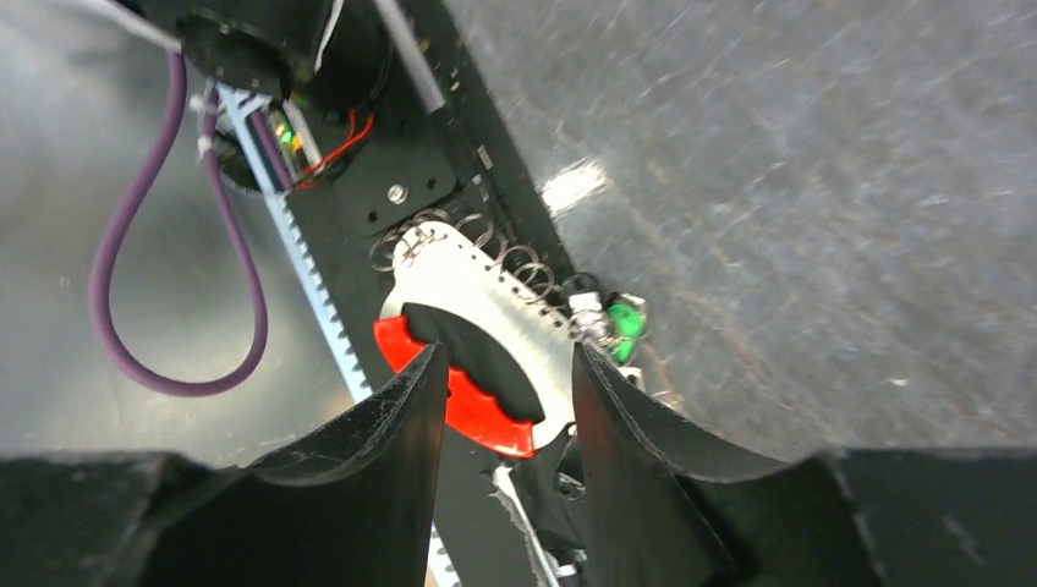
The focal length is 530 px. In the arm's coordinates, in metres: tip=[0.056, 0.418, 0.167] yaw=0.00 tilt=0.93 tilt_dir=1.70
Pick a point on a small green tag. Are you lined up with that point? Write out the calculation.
Small green tag: at (627, 321)
Going straight down, the gripper lands at: (556, 336)
Gap right in the picture ≈ 0.039 m
Gap up in the picture ≈ 0.008 m
Picture right, in the arm's axes = (cos(yaw), sin(yaw)) = (cos(0.00), sin(0.00)) = (1.000, 0.000)
Picture up, in the arm's axes = (-sin(yaw), cos(yaw)) = (0.000, 1.000)
Move = gap right × picture right + gap up × picture up = 0.039 × (1.000, 0.000) + 0.008 × (0.000, 1.000) = (0.039, 0.008) m
Goal = tip + move = (0.056, 0.418) + (0.039, 0.008) = (0.095, 0.426) m
Distance to move = √(0.039² + 0.008²) = 0.040 m
Lined up (within 0.02 m)? 0.040 ≥ 0.02, so no
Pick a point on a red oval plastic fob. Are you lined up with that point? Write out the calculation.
Red oval plastic fob: at (470, 416)
Going straight down, the gripper lands at: (556, 336)
Gap right in the picture ≈ -0.050 m
Gap up in the picture ≈ -0.045 m
Picture right, in the arm's axes = (cos(yaw), sin(yaw)) = (cos(0.00), sin(0.00)) = (1.000, 0.000)
Picture up, in the arm's axes = (-sin(yaw), cos(yaw)) = (0.000, 1.000)
Move = gap right × picture right + gap up × picture up = -0.050 × (1.000, 0.000) + (-0.045) × (0.000, 1.000) = (-0.050, -0.045) m
Goal = tip + move = (0.056, 0.418) + (-0.050, -0.045) = (0.006, 0.373) m
Distance to move = √((-0.050)² + (-0.045)²) = 0.067 m
Lined up (within 0.02 m)? 0.067 ≥ 0.02, so no
